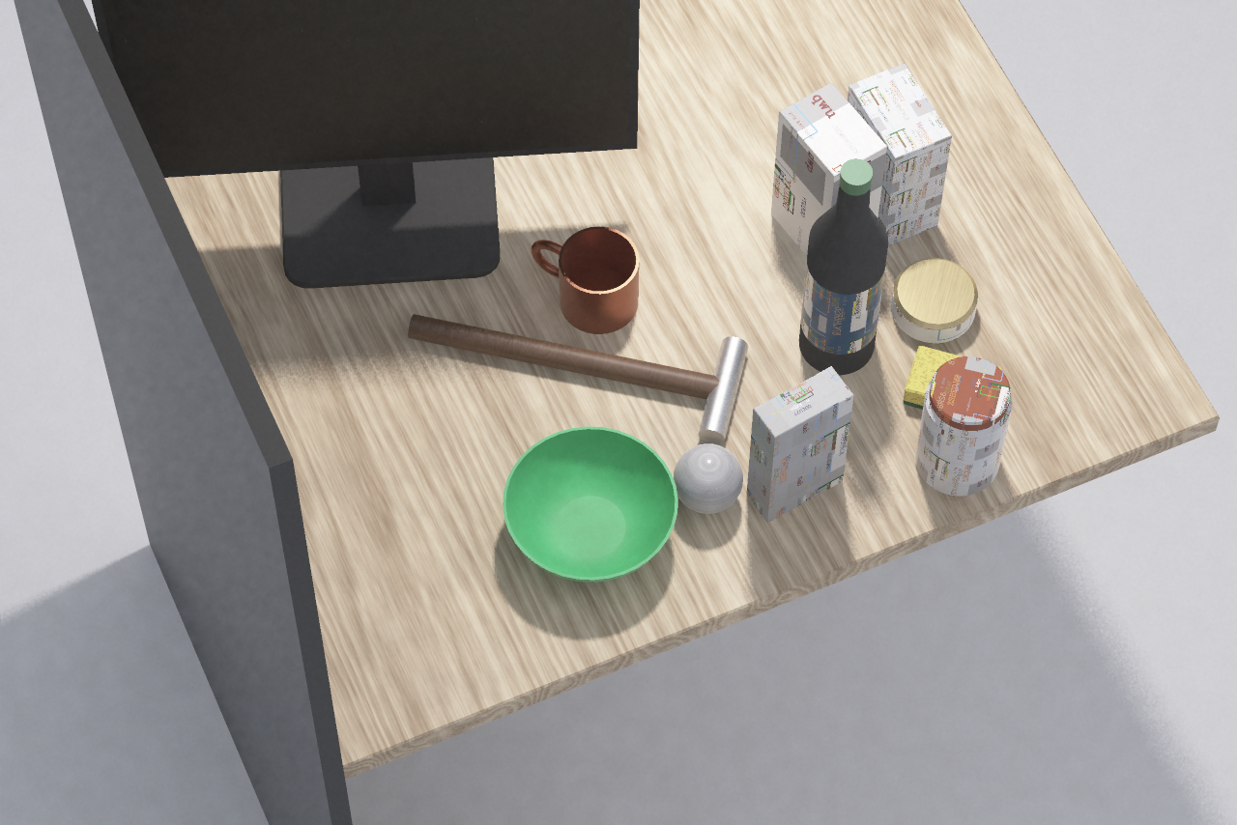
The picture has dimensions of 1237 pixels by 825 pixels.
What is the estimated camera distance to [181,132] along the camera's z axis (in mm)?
3230

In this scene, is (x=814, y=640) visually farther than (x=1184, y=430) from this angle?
Yes

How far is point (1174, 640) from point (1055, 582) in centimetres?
16.2

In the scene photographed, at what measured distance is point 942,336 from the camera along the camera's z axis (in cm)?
329.7

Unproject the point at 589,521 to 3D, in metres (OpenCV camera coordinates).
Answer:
(-0.029, 0.105, 3.204)

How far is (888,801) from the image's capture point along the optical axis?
3.944 meters

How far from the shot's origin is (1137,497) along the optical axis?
4.155 meters

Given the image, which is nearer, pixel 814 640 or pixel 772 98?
pixel 772 98

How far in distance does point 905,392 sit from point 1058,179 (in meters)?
0.322

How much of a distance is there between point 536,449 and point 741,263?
1.066 feet

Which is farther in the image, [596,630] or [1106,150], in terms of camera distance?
[1106,150]

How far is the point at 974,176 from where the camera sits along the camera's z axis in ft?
11.207

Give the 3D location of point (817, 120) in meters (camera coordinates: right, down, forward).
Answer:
(0.194, -0.286, 3.230)

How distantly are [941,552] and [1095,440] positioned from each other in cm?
87.3

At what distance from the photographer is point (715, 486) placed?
3161 millimetres

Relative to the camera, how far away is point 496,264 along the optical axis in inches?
131.84

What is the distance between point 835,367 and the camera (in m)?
3.281
